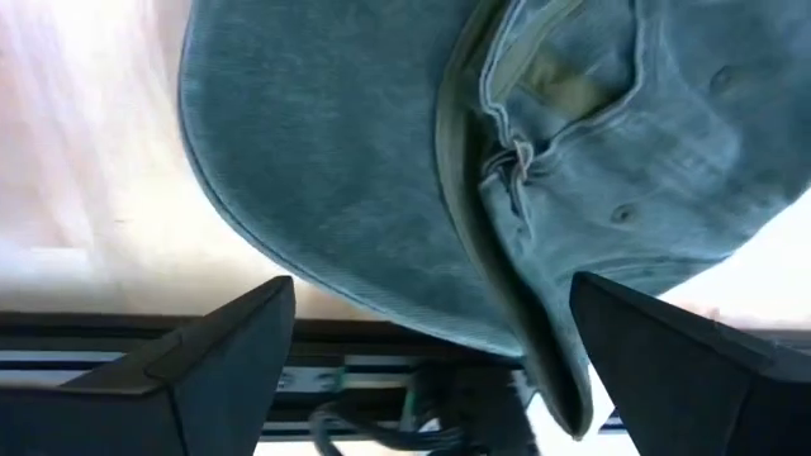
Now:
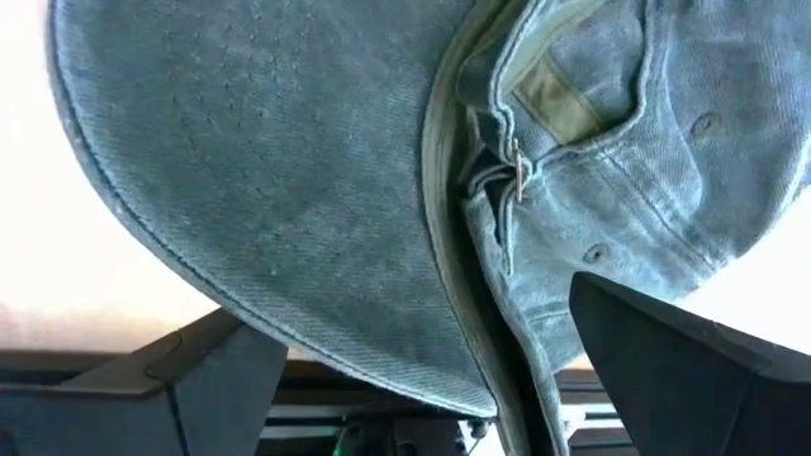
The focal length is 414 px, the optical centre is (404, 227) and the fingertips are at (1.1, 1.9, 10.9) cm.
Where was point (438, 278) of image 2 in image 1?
[461, 247]
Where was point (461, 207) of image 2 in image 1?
[477, 187]
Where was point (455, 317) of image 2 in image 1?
[479, 277]
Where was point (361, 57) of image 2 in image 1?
[379, 85]
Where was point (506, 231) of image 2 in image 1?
[520, 203]
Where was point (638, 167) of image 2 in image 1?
[653, 131]
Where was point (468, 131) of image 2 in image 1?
[480, 122]
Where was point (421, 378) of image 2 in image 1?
[452, 324]
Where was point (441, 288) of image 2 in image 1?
[464, 255]
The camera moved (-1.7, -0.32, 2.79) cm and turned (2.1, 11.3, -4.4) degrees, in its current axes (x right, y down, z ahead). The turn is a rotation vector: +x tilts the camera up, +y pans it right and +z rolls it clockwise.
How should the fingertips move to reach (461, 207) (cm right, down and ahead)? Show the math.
Match in image 1: (477, 187)
Lens distortion: small
Corrected for the turn = (477, 187) rotated by (-2.1, -11.3, 4.4) degrees = (397, 205)
Shift in x = 397 - 461 = -64 px
Pixels from centre = 397 - 404 = -7 px
Depth = (focal length * move right - pixels from centre * move ahead) / shift = (414 * (-1.7) - (-7) * 2.79) / (-64) = (-703.8 - (-19.53)) / (-64) = -684.27 / (-64) = 10.7 cm
Right of the camera = (x - centre x) * depth / focal length = (461 - 404) * 10.7 / 414 = 1.5 cm
Down from the camera = (y - centre y) * depth / focal length = (207 - 227) * 10.7 / 414 = -0.5 cm
Offset = (right, down, depth) - fingertips = (1.5, -0.5, 10.7) - (1.1, 1.9, 10.9) = (0.4, -2.4, -0.2) cm
Is that point where the fingertips would close? no
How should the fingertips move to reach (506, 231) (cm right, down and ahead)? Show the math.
Match in image 1: (520, 203)
Lens distortion: small
Corrected for the turn = (520, 203) rotated by (-2.1, -11.3, 4.4) degrees = (436, 224)
Shift in x = 436 - 506 = -70 px
Pixels from centre = 436 - 404 = 32 px
Depth = (focal length * move right - pixels from centre * move ahead) / shift = (414 * (-1.7) - 32 * 2.79) / (-70) = (-703.8 - 89.28) / (-70) = -793.08 / (-70) = 11.3 cm
Right of the camera = (x - centre x) * depth / focal length = (506 - 404) * 11.3 / 414 = 2.8 cm
Down from the camera = (y - centre y) * depth / focal length = (231 - 227) * 11.3 / 414 = 0.1 cm
Offset = (right, down, depth) - fingertips = (2.8, 0.1, 11.3) - (1.1, 1.9, 10.9) = (1.7, -1.8, 0.4) cm
Is that point where the fingertips would close? maybe
